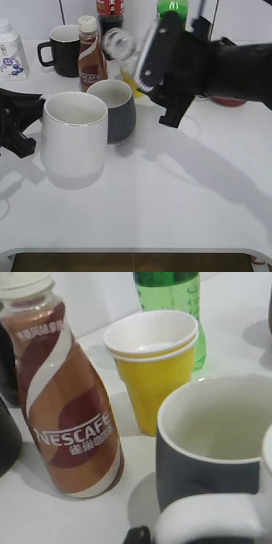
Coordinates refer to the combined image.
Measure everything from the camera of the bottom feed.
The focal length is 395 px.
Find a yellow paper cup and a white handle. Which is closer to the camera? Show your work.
Yellow paper cup: pixel (153, 361), depth ≈ 27.7 cm
White handle: pixel (205, 521), depth ≈ 9.5 cm
Depths: 9.5 < 27.7
Closer to the camera: white handle
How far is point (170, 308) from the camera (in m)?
0.356
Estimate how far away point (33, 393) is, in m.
0.234
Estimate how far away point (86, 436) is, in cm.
25.1
